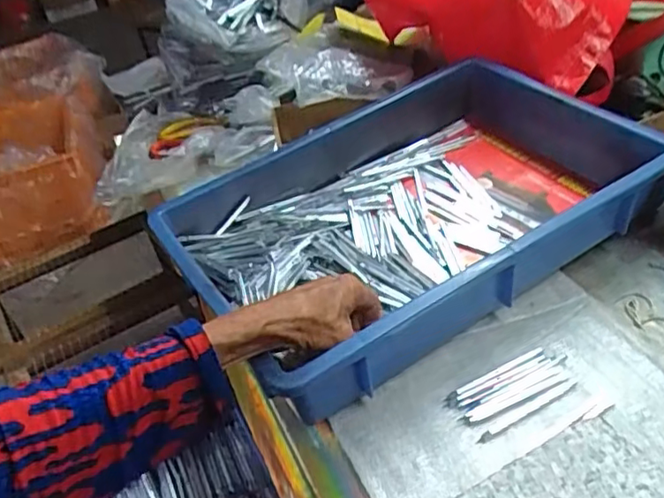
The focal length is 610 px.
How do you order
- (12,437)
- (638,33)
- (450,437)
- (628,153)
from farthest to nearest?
(638,33)
(628,153)
(450,437)
(12,437)

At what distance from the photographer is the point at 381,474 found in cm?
43.3

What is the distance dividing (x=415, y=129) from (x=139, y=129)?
52.9 cm

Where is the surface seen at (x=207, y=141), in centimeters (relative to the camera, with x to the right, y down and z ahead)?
(-17.8, -15.4, 87.8)

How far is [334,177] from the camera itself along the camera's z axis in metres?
0.708

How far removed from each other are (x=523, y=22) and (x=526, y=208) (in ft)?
0.707

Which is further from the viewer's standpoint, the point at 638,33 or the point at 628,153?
the point at 638,33

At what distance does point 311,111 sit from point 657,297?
0.460 m

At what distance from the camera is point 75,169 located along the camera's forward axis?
190.3 cm

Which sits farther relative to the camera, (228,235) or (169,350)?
(228,235)

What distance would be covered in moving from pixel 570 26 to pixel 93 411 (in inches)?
24.89

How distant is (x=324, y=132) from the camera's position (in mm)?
667

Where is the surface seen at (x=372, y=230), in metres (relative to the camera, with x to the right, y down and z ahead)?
(0.041, -0.019, 0.621)

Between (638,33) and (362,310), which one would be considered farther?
(638,33)

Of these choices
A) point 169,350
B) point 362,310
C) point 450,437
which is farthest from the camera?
point 362,310

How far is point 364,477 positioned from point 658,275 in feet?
1.102

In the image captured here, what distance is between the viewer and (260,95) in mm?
912

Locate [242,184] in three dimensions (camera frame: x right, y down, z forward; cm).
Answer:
(-9.6, -6.9, 65.2)

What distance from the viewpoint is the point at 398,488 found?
42.4 cm

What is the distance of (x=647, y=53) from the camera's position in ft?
2.379

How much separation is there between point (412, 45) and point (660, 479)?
2.056ft

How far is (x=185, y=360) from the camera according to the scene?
0.382 metres

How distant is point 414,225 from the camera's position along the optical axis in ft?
2.080
